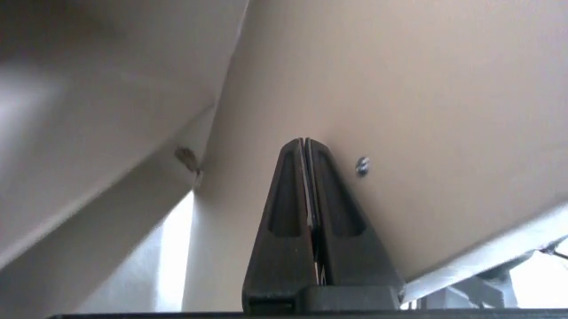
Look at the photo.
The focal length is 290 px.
In terms of distance from the camera, does pixel x=216, y=136 exceed pixel x=215, y=41? True or false?
True
I want the one farther from the camera, pixel x=192, y=73 or pixel x=139, y=266.
pixel x=139, y=266
Distance, pixel x=90, y=103 to pixel x=178, y=14, in centimeters? No need to be exact. Leave out the unit.
17
Is pixel x=178, y=14 in excess of 98 centimetres from the lens? True or false?
False
how far past pixel x=90, y=103 is pixel x=188, y=98, depth-wise
In centimeters, please. No need to be exact. Leave out the unit.
9
What distance separates pixel x=192, y=73 from pixel x=215, y=41, in centimeters? No need to be exact. Leave out the unit.
7
Give me the direct distance from pixel x=216, y=136 to pixel x=139, y=266. In centimeters, please. No need to be exact. Leave out the unit.
39
